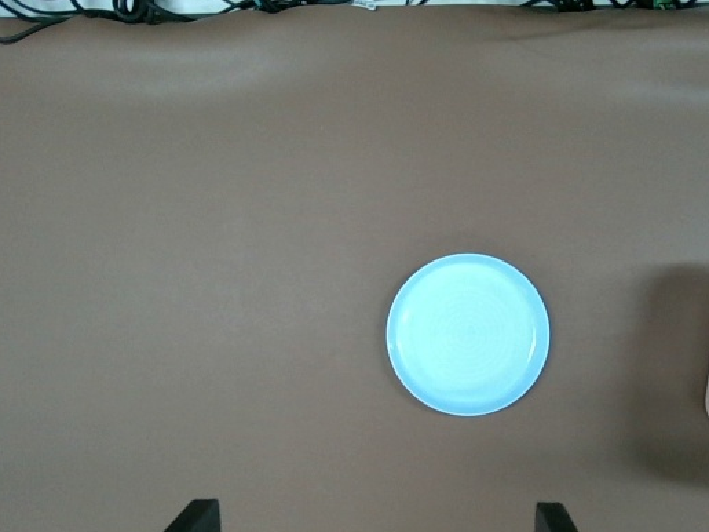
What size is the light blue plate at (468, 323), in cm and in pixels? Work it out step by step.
Physical size ≈ 18.7 cm
Edges: (410, 392), (525, 277)
Apparent size = √((525 - 410)² + (392 - 277)²) = 163 px
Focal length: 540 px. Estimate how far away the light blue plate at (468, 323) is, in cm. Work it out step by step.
Distance from the camera = focal length · physical size / apparent size = 540 · 18.7 / 163 = 62.0 cm
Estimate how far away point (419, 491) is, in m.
0.630
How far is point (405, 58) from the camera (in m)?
0.638
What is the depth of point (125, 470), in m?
0.641
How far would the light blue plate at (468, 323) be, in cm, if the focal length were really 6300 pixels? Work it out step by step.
Distance from the camera = focal length · physical size / apparent size = 6300 · 18.7 / 163 = 722.8 cm
